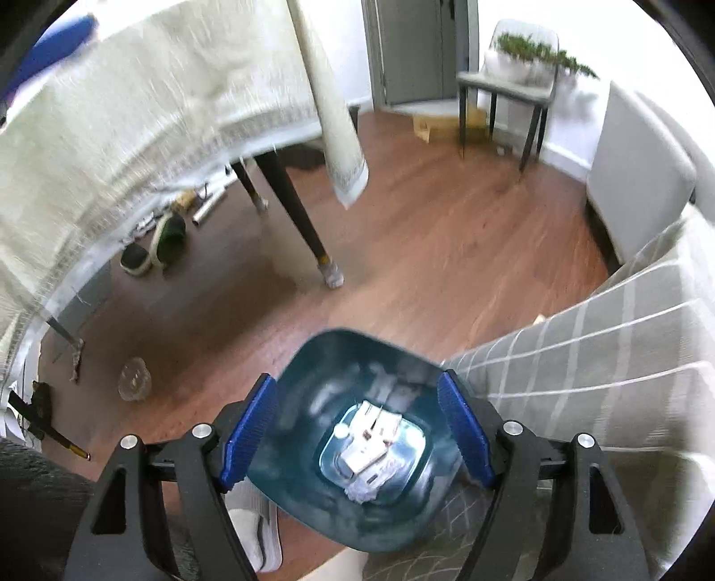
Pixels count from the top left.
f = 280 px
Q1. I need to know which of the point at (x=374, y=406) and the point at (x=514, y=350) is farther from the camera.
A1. The point at (x=374, y=406).

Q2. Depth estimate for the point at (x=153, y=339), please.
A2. 714 millimetres.

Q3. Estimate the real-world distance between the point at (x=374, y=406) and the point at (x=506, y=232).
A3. 701 millimetres.

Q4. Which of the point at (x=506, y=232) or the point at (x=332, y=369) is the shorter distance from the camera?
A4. The point at (x=332, y=369).

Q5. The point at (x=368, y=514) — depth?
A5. 387 millimetres.

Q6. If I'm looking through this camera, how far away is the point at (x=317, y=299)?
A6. 730 millimetres.

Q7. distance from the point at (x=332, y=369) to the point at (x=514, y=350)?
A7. 295 millimetres.

